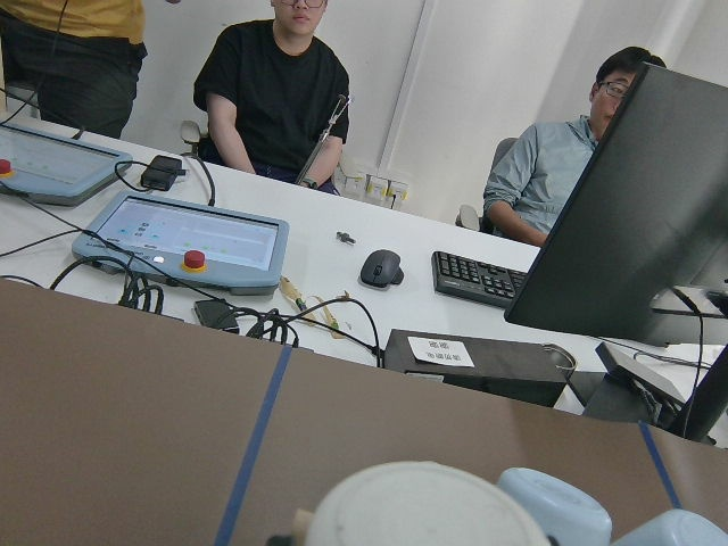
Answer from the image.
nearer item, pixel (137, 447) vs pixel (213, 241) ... Pixel (137, 447).
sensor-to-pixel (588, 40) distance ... 214.1 cm.
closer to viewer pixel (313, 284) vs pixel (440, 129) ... Pixel (313, 284).
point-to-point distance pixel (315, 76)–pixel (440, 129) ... 82.6 cm.
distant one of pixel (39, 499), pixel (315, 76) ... Pixel (315, 76).
